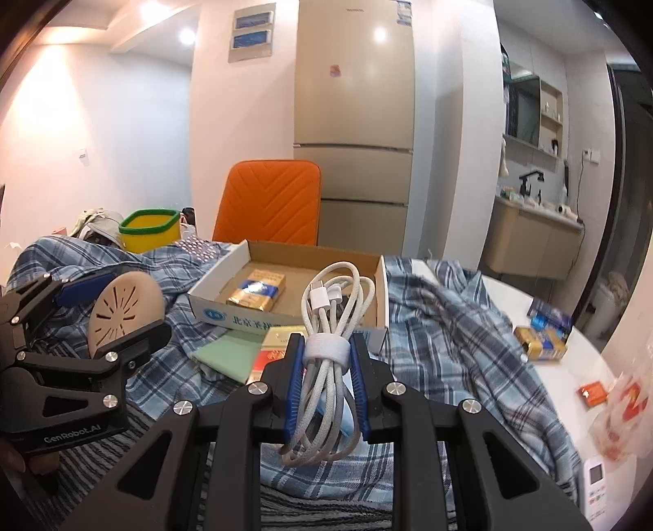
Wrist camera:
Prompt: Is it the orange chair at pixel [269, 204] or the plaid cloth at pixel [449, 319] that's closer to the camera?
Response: plaid cloth

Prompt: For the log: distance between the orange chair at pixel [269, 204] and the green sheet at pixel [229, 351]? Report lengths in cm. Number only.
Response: 55.2

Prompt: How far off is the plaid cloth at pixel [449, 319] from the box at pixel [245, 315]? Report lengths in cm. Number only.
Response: 24.9

